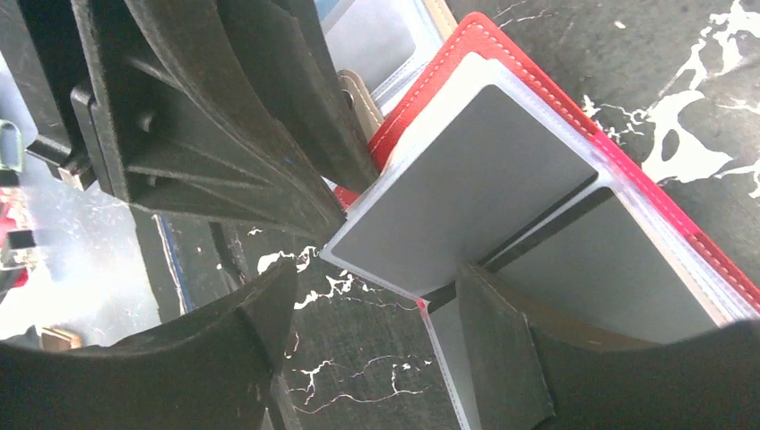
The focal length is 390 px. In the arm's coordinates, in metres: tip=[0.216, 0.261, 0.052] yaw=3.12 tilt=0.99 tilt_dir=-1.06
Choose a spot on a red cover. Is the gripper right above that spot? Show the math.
Red cover: at (479, 38)
Spot straight below the gripper: (386, 265)
Offset right in the picture ≈ 0.037 m
Offset up in the picture ≈ 0.080 m
Picture right, in the arm's axes = (cos(yaw), sin(yaw)) = (cos(3.12), sin(3.12)) = (-1.000, 0.022)
Picture up, in the arm's axes = (-sin(yaw), cos(yaw)) = (-0.022, -1.000)
Move = offset right · picture right + offset up · picture up = 0.037 · (-1.000, 0.022) + 0.080 · (-0.022, -1.000) = (-0.039, -0.079) m
Goal = tip + move = (0.216, 0.261) + (-0.039, -0.079) = (0.177, 0.182) m
Distance to move = √((-0.039)² + (-0.079)²) = 0.088 m
Lined up (within 0.02 m)? 0.088 ≥ 0.02, so no
